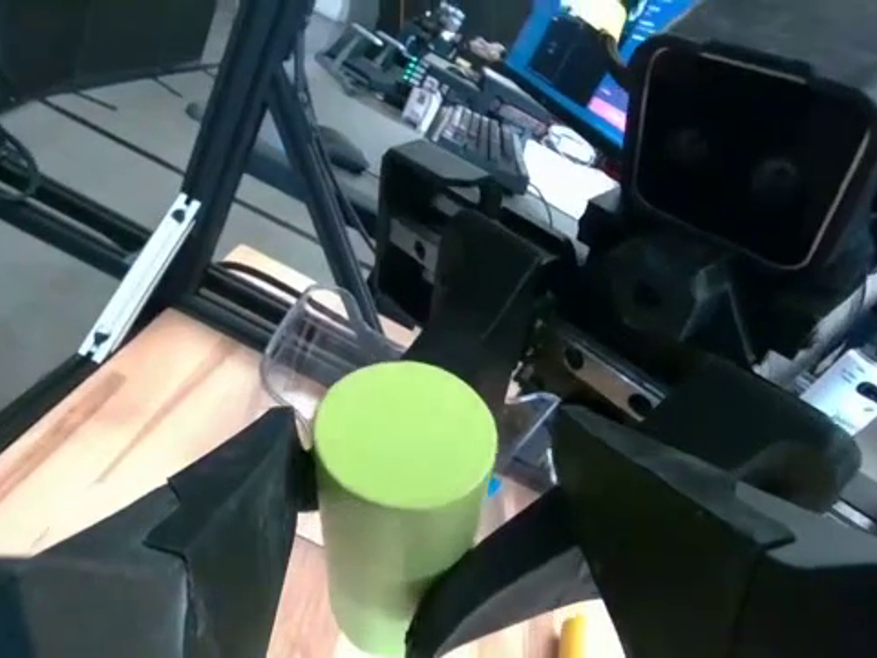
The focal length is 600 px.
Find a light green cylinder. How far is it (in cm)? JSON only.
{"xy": [404, 428], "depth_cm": 9.5}
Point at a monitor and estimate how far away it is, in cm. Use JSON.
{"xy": [560, 61], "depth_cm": 100.1}
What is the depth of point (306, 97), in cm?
45.5
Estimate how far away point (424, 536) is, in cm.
9.1
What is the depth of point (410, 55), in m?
3.463
